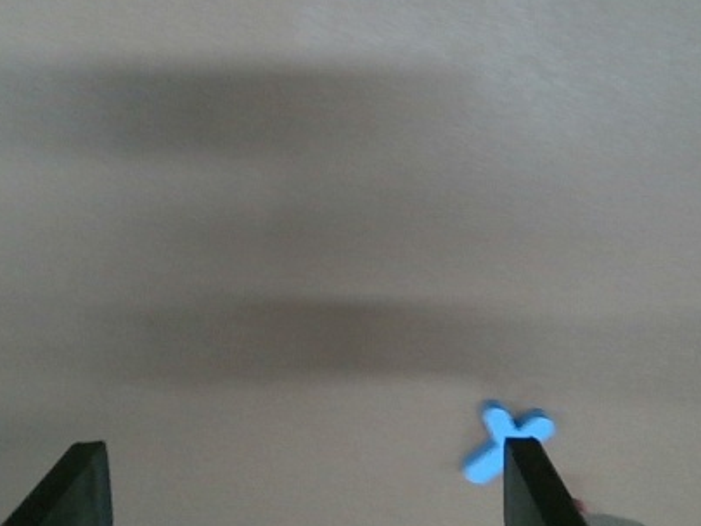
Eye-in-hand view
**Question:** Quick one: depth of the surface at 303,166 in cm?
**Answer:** 23.7 cm

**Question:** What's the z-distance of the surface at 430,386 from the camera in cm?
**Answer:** 25.7 cm

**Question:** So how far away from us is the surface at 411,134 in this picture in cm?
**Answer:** 23.3 cm

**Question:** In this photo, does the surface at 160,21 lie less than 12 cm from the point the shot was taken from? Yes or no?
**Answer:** no

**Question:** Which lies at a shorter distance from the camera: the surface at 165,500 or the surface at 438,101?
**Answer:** the surface at 438,101

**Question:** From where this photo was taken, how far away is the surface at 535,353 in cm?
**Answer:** 25.3 cm

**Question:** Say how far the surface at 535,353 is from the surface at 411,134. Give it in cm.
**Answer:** 9.4 cm

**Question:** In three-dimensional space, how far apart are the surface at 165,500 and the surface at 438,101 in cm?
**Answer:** 18.8 cm

